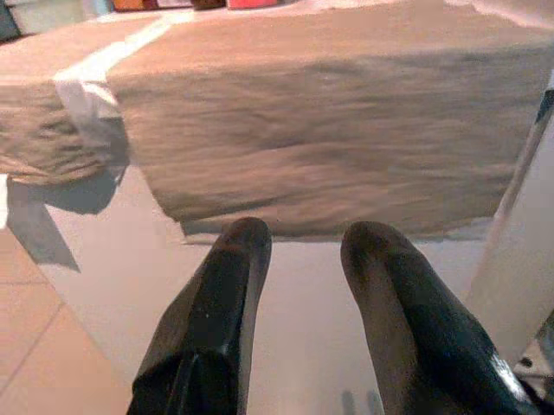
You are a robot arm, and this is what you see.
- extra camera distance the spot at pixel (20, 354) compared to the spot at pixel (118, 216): 22.0 in
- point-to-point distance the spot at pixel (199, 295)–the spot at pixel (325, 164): 9.4 in
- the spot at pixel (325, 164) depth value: 11.5 in
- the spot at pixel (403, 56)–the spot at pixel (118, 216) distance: 12.3 in
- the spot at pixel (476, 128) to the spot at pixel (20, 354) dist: 45.9 in
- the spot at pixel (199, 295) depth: 2.6 in
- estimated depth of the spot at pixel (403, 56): 9.5 in
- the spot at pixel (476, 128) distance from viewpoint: 10.6 in
